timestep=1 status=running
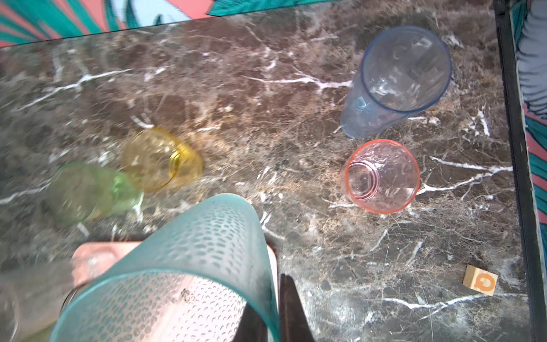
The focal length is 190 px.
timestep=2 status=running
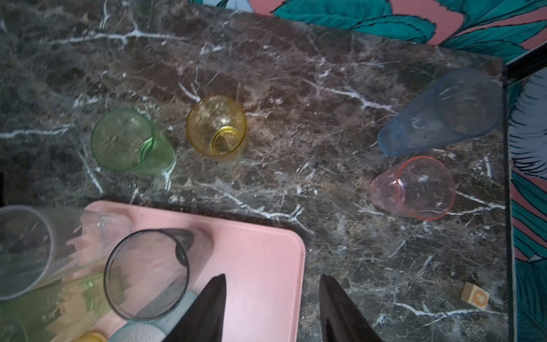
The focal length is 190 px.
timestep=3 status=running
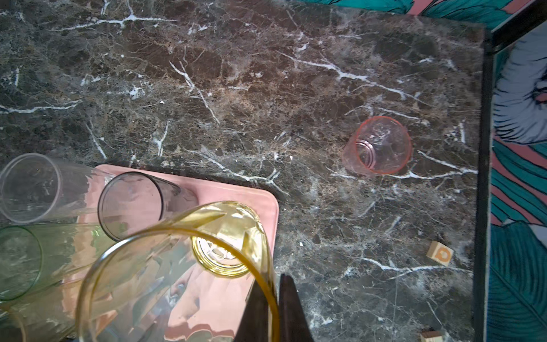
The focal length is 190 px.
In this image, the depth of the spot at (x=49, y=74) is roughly 0.416 metres.
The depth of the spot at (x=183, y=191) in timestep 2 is 0.345 metres.
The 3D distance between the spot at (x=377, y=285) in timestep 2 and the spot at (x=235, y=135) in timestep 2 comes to 0.355 metres.
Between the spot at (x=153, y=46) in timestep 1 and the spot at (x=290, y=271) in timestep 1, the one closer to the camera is the spot at (x=290, y=271) in timestep 1.
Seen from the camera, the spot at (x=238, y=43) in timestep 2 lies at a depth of 0.387 metres.
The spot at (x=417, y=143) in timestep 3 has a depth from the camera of 0.380 metres.
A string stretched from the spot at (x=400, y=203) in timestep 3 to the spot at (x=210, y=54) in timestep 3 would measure 0.479 metres.
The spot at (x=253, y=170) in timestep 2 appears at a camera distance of 0.354 metres.
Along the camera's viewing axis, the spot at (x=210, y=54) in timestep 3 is 0.411 metres out.
